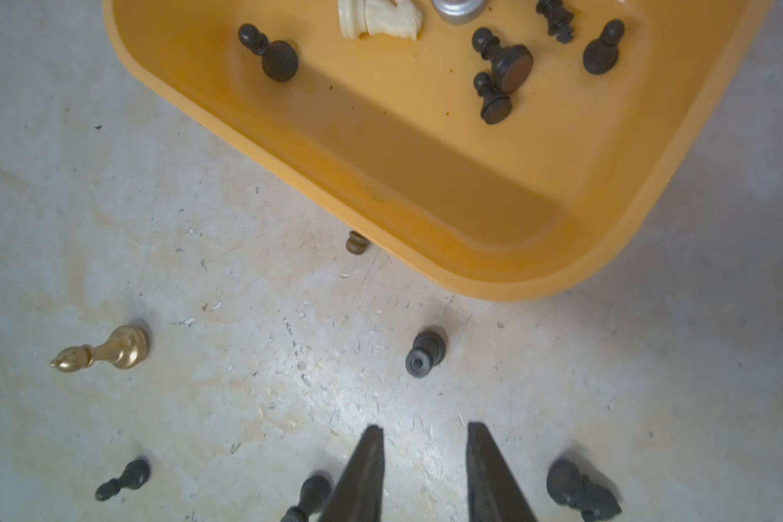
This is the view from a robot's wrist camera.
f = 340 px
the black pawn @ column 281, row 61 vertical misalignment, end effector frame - up 8.1 cm
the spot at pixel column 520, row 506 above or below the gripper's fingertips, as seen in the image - below
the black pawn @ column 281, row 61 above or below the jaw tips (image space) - above
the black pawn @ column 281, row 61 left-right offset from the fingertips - left 8.3 cm
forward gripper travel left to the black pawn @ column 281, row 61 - 14.7 cm
